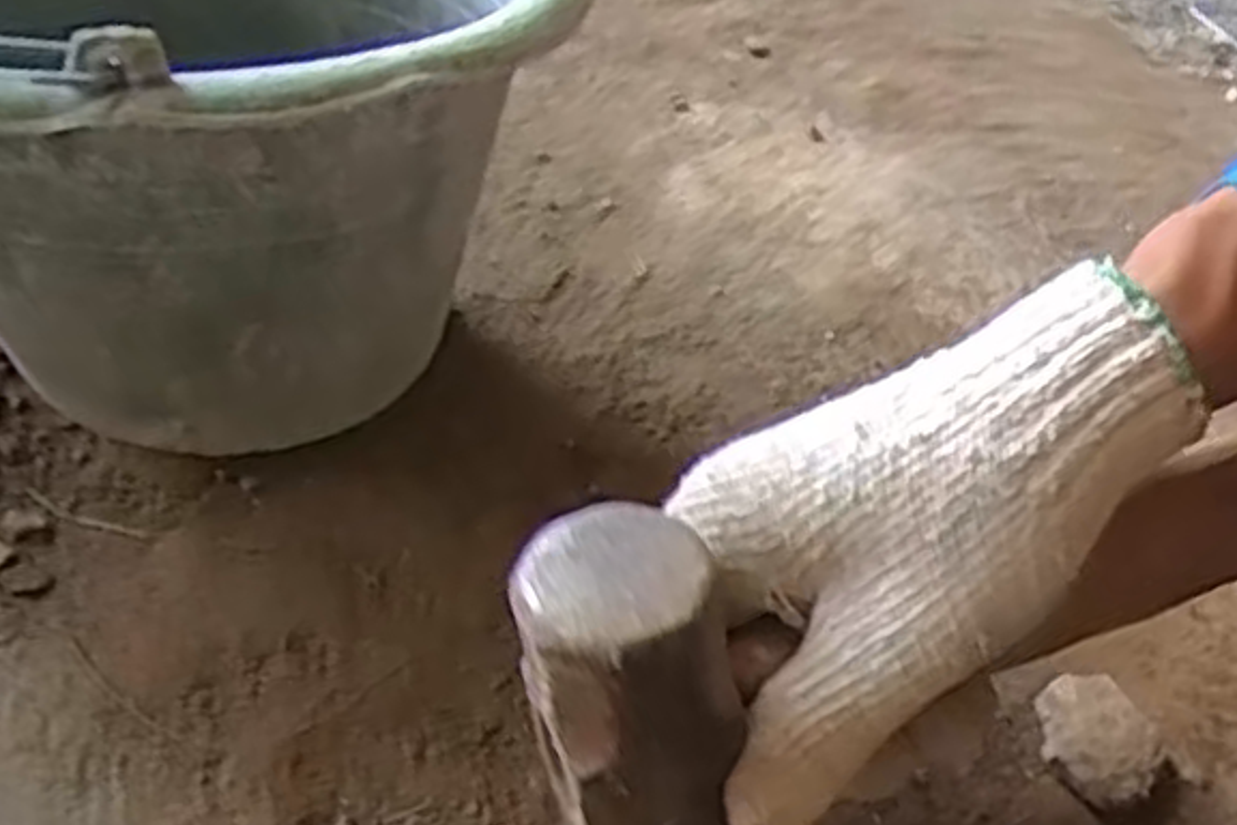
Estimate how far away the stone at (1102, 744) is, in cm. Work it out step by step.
Opposite edges: (1044, 685), (1151, 798)
Real span ≈ 5.0 cm
Apparent span = √((1151 - 1044)² + (798 - 685)²) = 156 px
Focal length ≈ 1300 px
Distance = focal length × real span / apparent span = 1300 × 5.0 / 156 = 41.7 cm
